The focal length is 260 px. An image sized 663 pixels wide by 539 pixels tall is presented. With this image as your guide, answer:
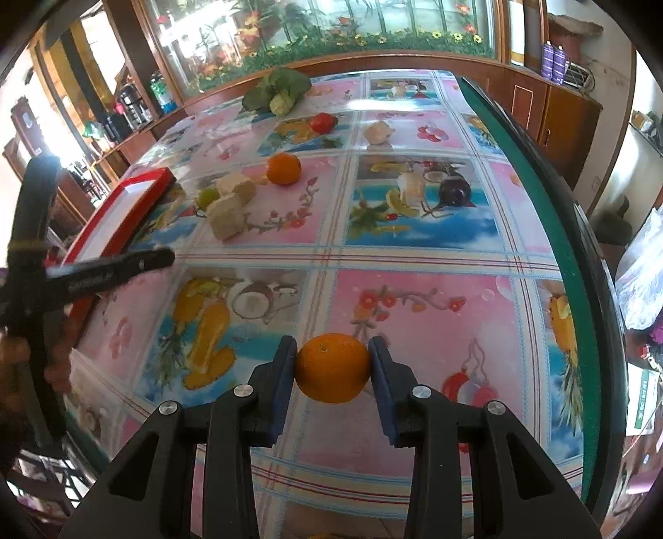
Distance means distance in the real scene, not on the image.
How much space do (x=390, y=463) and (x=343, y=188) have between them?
0.21m

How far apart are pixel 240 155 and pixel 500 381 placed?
375mm

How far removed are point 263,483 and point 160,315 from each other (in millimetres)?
160

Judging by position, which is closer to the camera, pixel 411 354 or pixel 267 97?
pixel 411 354

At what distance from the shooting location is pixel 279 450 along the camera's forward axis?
0.370 feet

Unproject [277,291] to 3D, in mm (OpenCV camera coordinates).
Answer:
(-36, 10, 175)

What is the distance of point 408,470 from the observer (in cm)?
9.5

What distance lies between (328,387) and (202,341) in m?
0.11

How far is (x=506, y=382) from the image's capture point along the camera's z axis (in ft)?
0.36

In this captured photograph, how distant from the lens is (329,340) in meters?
0.11

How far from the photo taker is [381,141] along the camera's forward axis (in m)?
0.25

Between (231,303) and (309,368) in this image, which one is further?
(231,303)

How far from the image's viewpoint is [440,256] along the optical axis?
164 millimetres

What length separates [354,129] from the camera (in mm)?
290

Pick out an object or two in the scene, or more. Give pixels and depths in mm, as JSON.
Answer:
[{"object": "orange", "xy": [332, 367], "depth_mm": 98}]

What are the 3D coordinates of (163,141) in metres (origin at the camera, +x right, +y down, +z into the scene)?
(-0.445, -0.363, 0.508)

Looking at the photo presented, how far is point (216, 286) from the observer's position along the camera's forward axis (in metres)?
0.19

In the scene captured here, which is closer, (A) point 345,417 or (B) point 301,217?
(A) point 345,417
